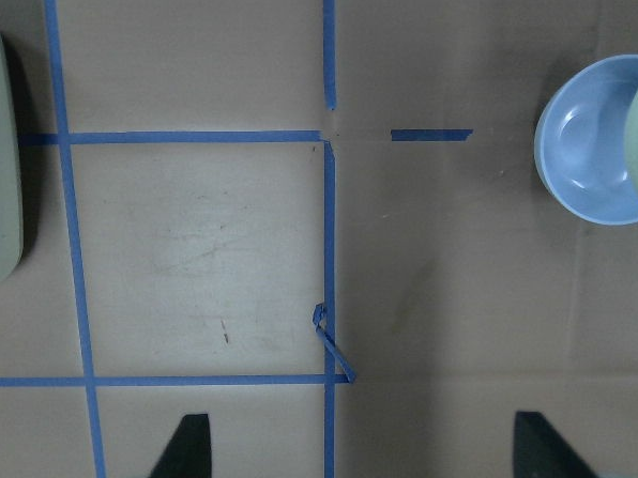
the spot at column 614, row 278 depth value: 0.474 meters.
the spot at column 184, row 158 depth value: 0.452 meters.
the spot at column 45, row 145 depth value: 0.451 meters.
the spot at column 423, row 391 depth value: 0.499 meters.
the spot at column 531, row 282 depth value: 0.475 meters.
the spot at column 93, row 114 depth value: 0.445 meters.
